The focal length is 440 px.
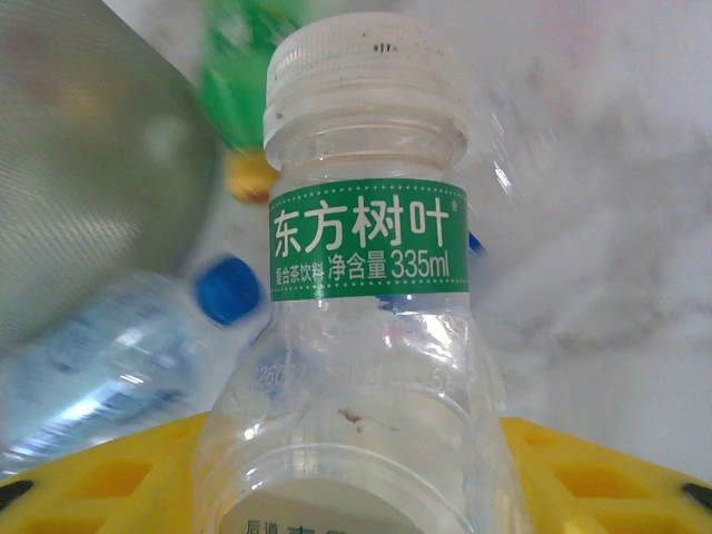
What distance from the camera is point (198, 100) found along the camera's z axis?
0.283 meters

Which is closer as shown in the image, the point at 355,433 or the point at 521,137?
the point at 355,433

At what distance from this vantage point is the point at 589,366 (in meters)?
0.169

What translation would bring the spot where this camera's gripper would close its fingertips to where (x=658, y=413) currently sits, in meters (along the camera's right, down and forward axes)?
(0.109, 0.016, 0.063)

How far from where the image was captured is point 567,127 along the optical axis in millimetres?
196

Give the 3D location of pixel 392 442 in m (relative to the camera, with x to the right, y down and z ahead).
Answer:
(0.005, 0.025, 0.063)

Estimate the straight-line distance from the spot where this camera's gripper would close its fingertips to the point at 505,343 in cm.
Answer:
11.1

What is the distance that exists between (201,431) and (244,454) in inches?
0.66

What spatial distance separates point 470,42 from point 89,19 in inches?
7.34

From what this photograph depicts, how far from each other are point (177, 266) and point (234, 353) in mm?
71

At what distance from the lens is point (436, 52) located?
0.272 ft

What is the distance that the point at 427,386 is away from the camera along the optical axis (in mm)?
70

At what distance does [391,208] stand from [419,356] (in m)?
0.025

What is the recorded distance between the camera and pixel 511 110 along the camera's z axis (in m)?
0.210

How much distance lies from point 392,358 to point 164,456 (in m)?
0.041

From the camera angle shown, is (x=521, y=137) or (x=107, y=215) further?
(x=107, y=215)

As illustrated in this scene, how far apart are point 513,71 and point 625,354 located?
14.1 centimetres

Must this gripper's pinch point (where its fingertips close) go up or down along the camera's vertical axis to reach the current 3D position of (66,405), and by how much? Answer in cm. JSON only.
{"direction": "down", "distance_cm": 2.8}

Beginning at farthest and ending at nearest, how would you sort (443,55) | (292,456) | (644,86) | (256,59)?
(256,59) → (644,86) → (443,55) → (292,456)

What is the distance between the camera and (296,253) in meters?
0.079

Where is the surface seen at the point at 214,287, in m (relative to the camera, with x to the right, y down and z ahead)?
(-0.065, 0.008, 0.201)

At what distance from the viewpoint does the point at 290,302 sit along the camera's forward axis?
0.257 feet

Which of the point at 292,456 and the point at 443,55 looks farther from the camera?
the point at 443,55

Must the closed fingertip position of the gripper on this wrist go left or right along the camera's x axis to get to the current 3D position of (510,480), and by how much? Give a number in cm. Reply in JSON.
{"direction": "right", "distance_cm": 2.4}

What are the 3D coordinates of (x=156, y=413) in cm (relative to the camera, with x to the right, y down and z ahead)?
(-10.8, 7.7, 23.5)

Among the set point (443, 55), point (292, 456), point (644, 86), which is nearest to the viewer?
point (292, 456)

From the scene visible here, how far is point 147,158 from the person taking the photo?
0.780 ft
